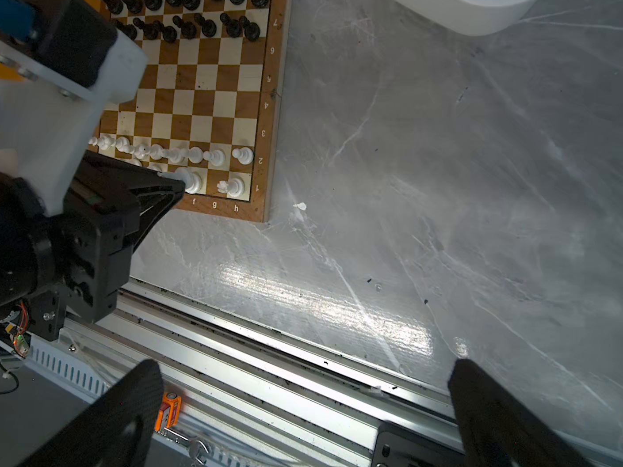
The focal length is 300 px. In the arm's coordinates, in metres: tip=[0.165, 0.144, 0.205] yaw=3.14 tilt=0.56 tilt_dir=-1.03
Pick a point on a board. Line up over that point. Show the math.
Board: pixel (207, 99)
Spot straight below the gripper: (367, 263)
Error right in the picture ≈ -0.161 m
Error up in the picture ≈ 0.157 m
Picture right, in the arm's axes = (cos(yaw), sin(yaw)) = (cos(3.14), sin(3.14)) = (-1.000, 0.002)
Picture up, in the arm's axes = (-sin(yaw), cos(yaw)) = (-0.002, -1.000)
Move = error right × picture right + error up × picture up = -0.161 × (-1.000, 0.002) + 0.157 × (-0.002, -1.000) = (0.161, -0.157) m
Target = tip + move = (0.165, 0.144) + (0.161, -0.157) = (0.326, -0.013) m
Distance to move = √(0.161² + (-0.157)²) = 0.225 m
Lined up before the move (within 0.02 m)? 0.225 ≥ 0.02, so no
